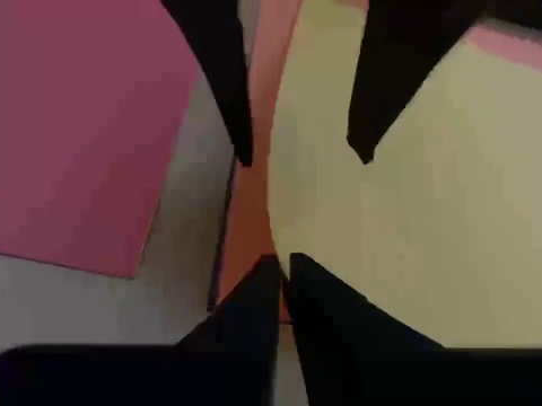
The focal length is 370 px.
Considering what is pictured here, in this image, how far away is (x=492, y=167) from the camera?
212 millimetres

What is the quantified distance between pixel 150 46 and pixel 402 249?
0.169 meters

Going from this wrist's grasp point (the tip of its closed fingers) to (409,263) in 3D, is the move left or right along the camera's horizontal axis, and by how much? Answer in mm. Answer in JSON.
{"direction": "right", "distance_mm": 60}

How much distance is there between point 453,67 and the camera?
237 mm

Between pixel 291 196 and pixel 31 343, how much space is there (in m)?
0.115

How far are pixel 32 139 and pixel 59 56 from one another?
0.054 meters

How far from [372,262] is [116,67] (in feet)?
0.521

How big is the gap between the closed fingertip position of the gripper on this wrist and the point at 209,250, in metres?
0.049

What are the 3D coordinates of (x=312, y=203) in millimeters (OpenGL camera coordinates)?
(18, 0, -169)

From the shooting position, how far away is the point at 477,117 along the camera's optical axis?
8.83 inches

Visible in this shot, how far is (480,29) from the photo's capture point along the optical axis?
10.35 inches

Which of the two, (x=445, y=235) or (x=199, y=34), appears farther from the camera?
(x=445, y=235)

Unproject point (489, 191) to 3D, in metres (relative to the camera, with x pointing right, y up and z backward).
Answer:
(0.116, 0.006, -0.204)

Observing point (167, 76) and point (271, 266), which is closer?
point (271, 266)

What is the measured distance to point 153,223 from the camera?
14.9 centimetres

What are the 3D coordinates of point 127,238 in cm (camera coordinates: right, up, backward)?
(-5.7, -1.4, -14.3)

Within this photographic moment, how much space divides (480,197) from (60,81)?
222 millimetres

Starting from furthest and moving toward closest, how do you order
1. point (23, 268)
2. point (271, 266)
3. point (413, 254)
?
point (413, 254) > point (23, 268) > point (271, 266)

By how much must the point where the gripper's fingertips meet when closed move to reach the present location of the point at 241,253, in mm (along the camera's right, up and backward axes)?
(-15, -2, -44)

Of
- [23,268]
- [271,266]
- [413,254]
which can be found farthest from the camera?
[413,254]

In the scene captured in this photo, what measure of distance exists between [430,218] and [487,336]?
5.7 centimetres

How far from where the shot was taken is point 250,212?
16.4 centimetres

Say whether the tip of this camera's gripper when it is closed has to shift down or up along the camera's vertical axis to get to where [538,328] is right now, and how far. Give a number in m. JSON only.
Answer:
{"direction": "down", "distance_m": 0.039}

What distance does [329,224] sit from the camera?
16.6 centimetres

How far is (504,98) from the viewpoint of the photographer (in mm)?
238

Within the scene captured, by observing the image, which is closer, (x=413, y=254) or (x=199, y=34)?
(x=199, y=34)

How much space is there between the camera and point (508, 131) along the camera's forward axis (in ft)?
0.747
